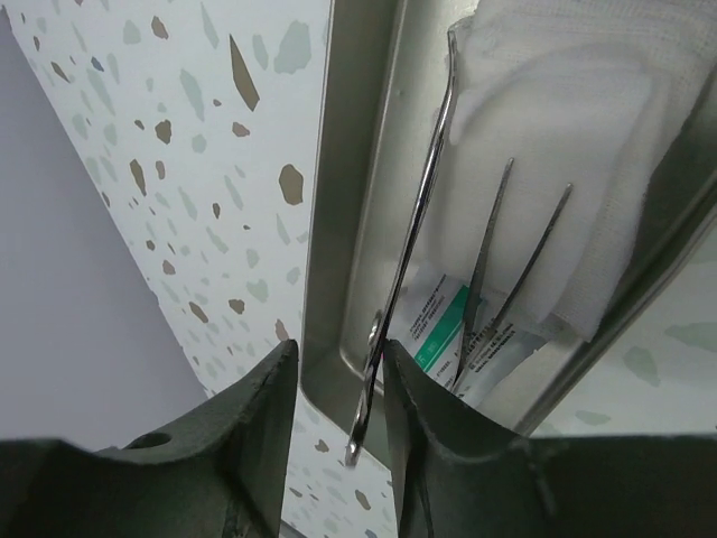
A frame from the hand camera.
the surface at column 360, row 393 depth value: 21.1cm
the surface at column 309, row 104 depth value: 15.3cm
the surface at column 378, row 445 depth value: 19.8cm
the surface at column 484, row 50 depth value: 9.0cm
